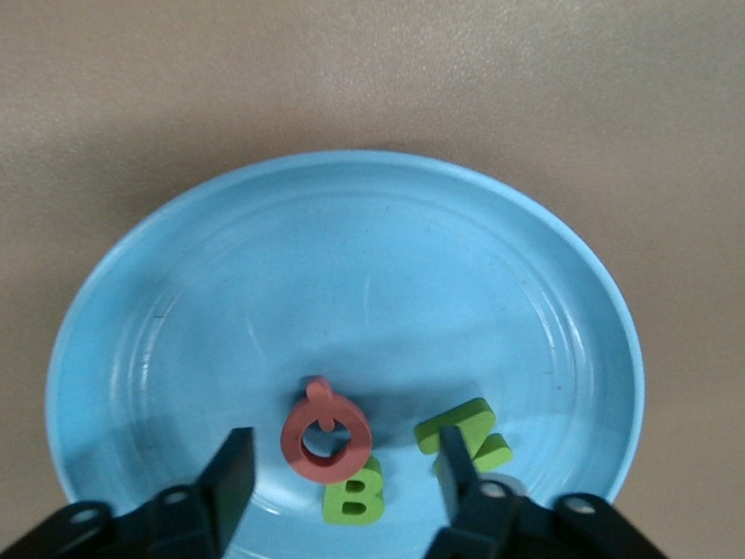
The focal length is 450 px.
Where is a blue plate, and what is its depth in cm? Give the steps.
Pixel: (399, 276)
Edges: (54, 355), (640, 355)
Size in pixels = 640 − 54 = 586 px
Actual size ≈ 18.2 cm
Depth = focal length × actual size / size in pixels = 450 × 18.2 / 586 = 14.0 cm
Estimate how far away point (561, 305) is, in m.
0.155
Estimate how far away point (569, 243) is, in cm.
13.2
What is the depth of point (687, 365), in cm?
18.0
